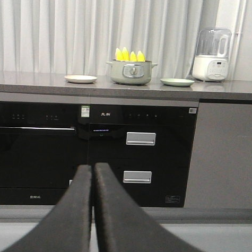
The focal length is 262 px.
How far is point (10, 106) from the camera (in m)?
1.377
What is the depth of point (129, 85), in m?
1.502
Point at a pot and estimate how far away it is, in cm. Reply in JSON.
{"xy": [130, 73], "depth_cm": 145.4}
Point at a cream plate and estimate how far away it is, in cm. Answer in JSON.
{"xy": [80, 79], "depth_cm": 146.4}
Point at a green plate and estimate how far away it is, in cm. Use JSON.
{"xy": [177, 83], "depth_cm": 150.7}
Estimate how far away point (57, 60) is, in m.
1.942
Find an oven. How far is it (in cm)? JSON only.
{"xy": [32, 151], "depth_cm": 144.3}
